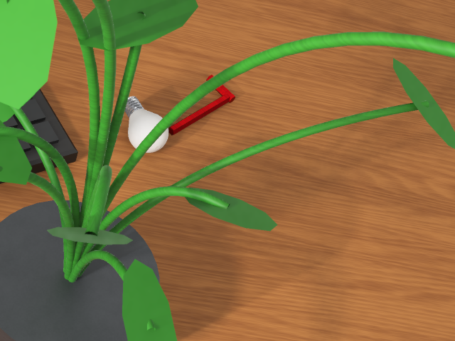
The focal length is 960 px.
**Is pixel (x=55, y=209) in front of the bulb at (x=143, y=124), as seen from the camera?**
Yes.

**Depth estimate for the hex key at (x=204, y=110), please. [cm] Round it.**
Roughly 66cm.

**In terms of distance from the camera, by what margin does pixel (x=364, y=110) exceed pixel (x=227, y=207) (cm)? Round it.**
Roughly 33cm.

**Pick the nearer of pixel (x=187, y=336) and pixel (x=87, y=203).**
Pixel (x=87, y=203).

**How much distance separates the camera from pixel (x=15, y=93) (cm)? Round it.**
Roughly 22cm.

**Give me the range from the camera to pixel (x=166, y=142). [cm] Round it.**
Roughly 63cm.

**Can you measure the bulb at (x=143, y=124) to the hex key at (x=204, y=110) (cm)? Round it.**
Roughly 6cm.

